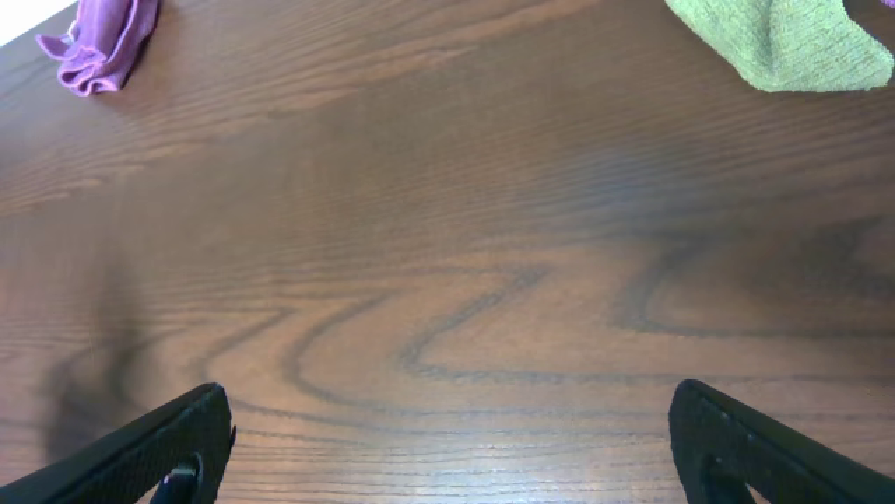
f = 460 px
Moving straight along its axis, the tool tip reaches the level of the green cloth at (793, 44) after 18.0 centimetres.
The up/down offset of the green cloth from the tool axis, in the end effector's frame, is 7.2 centimetres up.
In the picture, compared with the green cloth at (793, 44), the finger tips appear lower.
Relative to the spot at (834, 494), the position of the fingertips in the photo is higher.
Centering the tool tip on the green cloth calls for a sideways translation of 17.6 centimetres to the right.
